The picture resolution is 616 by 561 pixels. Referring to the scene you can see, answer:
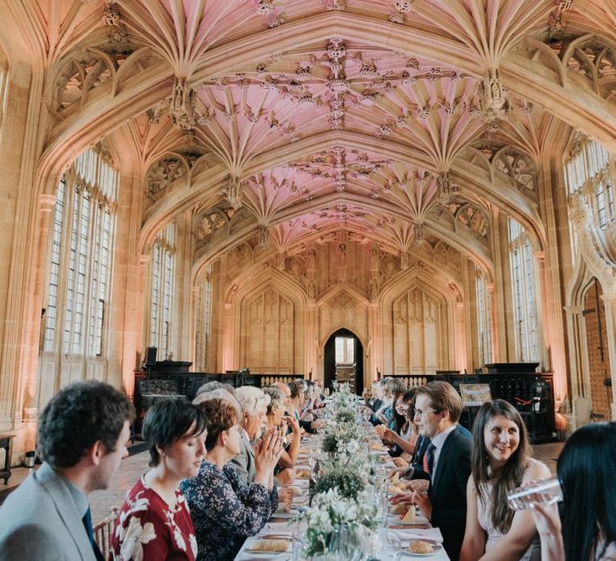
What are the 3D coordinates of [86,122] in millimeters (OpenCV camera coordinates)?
(-4132, -2951, 10398)

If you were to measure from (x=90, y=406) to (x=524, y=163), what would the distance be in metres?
15.2

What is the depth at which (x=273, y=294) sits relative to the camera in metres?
24.3

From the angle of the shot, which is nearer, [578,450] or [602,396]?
[578,450]

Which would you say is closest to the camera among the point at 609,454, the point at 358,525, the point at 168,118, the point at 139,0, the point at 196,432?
the point at 609,454

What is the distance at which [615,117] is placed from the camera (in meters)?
9.77

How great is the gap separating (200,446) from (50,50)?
32.6ft

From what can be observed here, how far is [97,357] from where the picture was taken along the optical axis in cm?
1272

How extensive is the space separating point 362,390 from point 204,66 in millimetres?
17080

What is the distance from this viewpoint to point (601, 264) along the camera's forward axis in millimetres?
10461

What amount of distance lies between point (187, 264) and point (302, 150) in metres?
5.85

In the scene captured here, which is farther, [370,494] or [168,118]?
[168,118]

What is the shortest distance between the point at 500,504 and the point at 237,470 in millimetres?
1540

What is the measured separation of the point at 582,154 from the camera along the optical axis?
1231 centimetres

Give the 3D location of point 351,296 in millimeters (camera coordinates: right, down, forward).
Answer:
(1892, 677, 24156)

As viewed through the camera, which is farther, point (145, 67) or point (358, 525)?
point (145, 67)

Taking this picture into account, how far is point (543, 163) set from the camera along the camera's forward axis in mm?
13500

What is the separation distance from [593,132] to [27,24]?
10.0m

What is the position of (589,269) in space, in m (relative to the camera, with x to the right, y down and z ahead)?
(5.71, -0.22, 11.33)

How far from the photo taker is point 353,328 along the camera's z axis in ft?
79.3

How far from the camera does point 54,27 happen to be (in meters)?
9.84

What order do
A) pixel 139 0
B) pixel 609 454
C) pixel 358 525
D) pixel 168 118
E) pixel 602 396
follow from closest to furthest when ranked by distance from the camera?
pixel 609 454
pixel 358 525
pixel 139 0
pixel 602 396
pixel 168 118

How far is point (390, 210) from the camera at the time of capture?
62.6ft
